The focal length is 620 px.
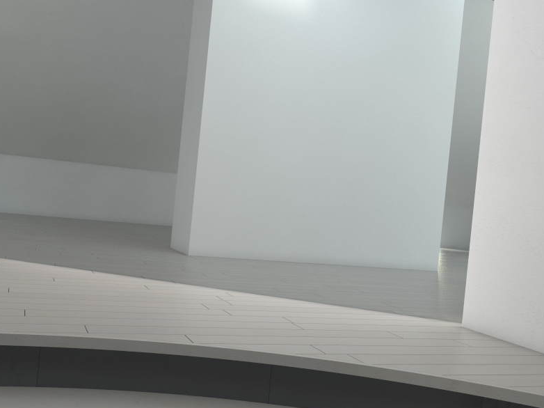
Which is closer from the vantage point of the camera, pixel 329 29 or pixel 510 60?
pixel 510 60

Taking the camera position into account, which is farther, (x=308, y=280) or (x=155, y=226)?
(x=155, y=226)

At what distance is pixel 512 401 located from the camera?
194 cm

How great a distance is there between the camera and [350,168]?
6.00 meters

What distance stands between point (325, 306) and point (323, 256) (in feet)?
8.75

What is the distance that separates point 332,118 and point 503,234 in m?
3.23

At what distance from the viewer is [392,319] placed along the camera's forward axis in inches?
120

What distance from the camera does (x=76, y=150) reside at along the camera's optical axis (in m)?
9.65

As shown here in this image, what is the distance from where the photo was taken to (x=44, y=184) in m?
9.71

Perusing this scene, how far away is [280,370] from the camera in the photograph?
2097mm

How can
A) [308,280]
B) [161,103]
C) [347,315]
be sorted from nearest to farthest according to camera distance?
[347,315]
[308,280]
[161,103]

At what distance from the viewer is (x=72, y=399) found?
1.94 m

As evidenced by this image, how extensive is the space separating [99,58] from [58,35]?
0.61 metres

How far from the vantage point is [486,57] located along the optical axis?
9.34 m

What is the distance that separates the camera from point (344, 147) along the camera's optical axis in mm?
5963

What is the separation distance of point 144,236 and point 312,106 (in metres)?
2.74

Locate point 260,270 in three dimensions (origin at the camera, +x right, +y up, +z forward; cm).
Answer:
(-9, -51, 475)

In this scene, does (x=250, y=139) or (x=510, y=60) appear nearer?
(x=510, y=60)

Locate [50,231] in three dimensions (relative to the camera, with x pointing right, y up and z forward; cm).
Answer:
(-240, -30, 660)

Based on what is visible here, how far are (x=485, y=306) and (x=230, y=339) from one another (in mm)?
1340

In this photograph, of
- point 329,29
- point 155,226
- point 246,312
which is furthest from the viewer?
point 155,226

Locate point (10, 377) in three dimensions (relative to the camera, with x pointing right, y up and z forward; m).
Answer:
(-0.86, -0.57, 1.99)

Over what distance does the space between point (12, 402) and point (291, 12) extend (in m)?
4.63
